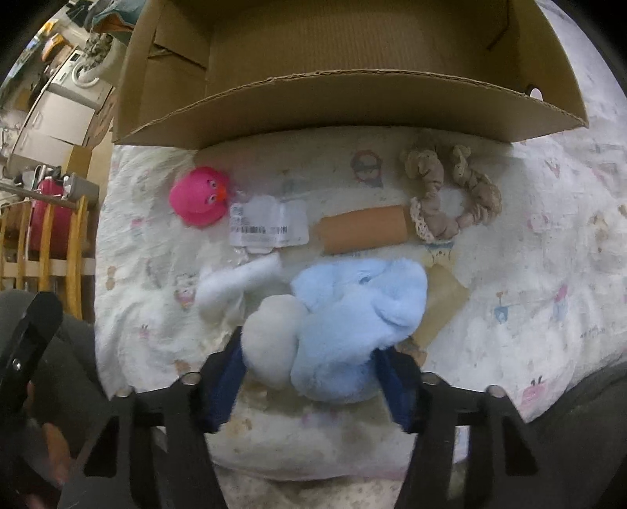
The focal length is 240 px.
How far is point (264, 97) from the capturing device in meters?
0.091

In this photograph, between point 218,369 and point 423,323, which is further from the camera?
point 423,323

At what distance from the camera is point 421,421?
60 millimetres

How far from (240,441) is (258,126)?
0.219 m

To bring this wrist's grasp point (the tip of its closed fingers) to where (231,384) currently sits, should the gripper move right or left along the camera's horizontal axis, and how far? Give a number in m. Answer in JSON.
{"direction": "left", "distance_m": 0.033}

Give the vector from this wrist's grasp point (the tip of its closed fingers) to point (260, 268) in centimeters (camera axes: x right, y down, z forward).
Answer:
(-3.1, -3.8, 0.9)

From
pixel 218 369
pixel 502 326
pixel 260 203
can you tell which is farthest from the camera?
pixel 260 203

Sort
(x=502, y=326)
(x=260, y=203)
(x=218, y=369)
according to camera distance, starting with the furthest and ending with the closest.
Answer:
(x=260, y=203) > (x=502, y=326) > (x=218, y=369)

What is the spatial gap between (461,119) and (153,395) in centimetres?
20.4

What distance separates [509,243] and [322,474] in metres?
0.187

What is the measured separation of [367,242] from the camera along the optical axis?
13.9cm

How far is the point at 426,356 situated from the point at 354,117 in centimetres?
15.2

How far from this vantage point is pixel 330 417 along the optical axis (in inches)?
4.79

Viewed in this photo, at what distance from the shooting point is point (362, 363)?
9.3cm

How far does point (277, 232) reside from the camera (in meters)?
0.153

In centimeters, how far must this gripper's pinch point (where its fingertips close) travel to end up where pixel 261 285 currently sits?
4.3

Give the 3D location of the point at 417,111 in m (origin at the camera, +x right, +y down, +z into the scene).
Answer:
(0.060, -0.091, 0.106)

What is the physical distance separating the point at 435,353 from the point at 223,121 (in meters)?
0.185

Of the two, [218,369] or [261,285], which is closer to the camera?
[218,369]

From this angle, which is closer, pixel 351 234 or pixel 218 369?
pixel 218 369

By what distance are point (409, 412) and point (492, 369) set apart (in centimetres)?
8.2

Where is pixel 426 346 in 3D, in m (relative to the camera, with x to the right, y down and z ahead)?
(0.067, 0.044, 0.124)

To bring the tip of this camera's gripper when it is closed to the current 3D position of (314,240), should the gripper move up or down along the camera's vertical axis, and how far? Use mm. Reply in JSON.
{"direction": "up", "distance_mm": 56}

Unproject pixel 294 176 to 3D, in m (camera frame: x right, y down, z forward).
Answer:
(-0.012, -0.066, 0.159)

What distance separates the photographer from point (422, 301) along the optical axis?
9.6cm

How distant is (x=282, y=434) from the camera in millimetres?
126

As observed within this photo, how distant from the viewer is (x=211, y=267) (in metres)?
0.170
